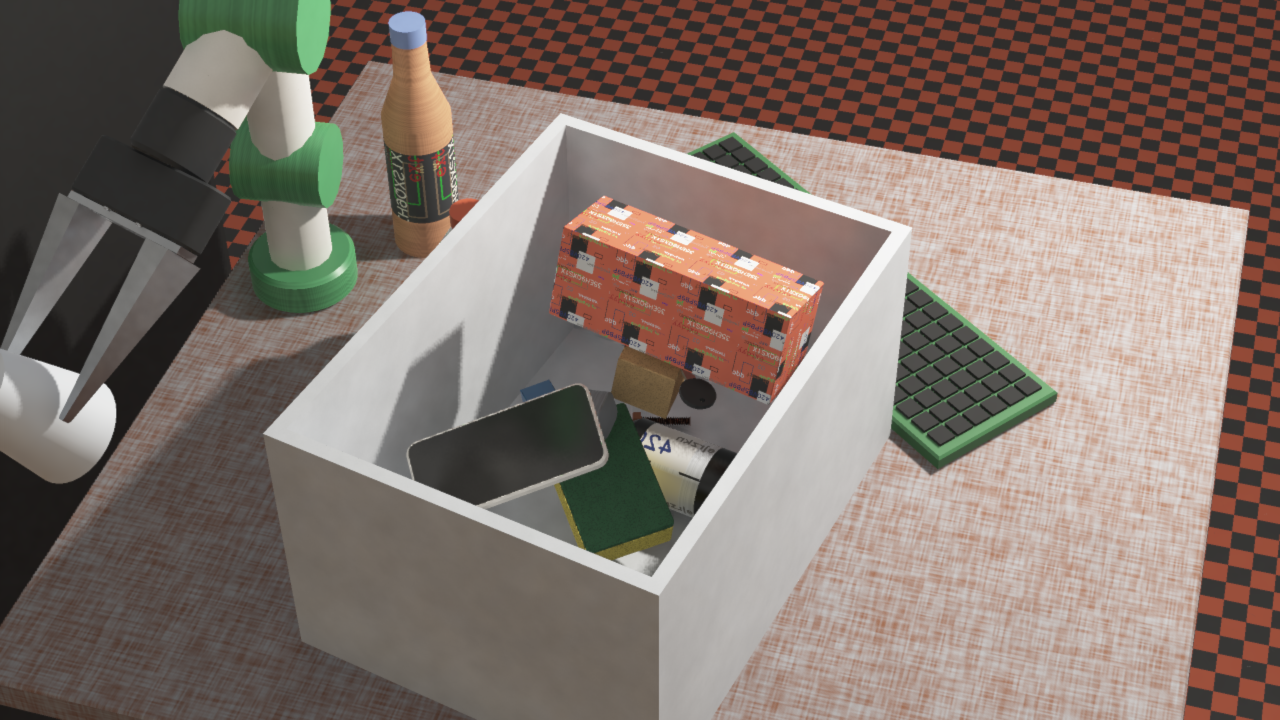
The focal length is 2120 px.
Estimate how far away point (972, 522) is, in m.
1.649
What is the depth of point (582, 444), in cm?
151.4
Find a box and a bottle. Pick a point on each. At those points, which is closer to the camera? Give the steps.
Box: at (684, 298), depth ≈ 151.0 cm
Bottle: at (417, 142), depth ≈ 179.2 cm
Comparison: 151.0 < 179.2
Closer: box
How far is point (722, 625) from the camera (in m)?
1.461
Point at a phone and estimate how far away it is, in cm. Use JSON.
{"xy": [513, 449], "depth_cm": 152.5}
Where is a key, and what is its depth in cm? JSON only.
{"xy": [696, 391], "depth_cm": 153.0}
